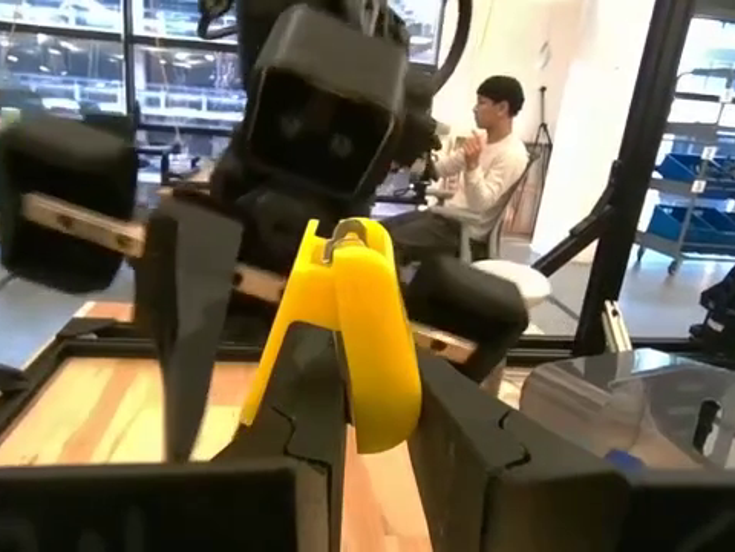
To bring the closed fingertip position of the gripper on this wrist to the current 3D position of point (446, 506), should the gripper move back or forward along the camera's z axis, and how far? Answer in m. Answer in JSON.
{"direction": "back", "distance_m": 0.033}

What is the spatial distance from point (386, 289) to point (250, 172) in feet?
0.352

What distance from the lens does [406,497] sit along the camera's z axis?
45.0cm

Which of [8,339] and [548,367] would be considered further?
[8,339]

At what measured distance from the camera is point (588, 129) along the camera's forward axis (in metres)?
4.090

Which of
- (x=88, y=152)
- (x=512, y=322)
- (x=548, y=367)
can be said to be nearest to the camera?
(x=88, y=152)

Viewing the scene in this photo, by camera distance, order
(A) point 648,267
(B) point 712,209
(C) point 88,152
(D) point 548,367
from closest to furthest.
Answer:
(C) point 88,152 < (D) point 548,367 < (B) point 712,209 < (A) point 648,267

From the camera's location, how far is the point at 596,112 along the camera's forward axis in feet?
13.227

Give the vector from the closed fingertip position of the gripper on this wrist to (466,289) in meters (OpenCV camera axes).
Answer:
(0.032, -0.016, 0.068)

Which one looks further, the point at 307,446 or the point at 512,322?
the point at 512,322

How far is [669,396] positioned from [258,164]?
45.9cm

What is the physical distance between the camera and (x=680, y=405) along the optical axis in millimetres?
477

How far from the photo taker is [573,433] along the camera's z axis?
0.424m

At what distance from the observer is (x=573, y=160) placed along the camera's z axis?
166.56 inches

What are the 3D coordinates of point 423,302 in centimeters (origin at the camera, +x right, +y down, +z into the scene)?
(2.1, 1.0, 18.8)

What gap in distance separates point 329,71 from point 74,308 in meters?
3.107

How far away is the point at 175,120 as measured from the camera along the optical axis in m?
4.159

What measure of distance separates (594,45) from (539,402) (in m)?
4.398

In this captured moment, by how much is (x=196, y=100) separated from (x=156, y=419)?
4.178m

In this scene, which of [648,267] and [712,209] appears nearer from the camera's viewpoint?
[712,209]

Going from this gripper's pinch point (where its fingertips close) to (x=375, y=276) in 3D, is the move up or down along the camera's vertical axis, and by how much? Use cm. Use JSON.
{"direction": "up", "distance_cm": 2.0}

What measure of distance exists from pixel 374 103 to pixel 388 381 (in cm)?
10.1

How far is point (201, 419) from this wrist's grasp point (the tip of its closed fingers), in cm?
4.7

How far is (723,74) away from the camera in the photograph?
405.5 centimetres

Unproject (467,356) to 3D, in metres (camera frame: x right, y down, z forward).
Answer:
(0.037, 0.030, 0.190)

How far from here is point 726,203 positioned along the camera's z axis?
3.879m

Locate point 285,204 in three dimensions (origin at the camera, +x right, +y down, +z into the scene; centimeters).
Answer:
(-3.0, -2.6, 17.9)
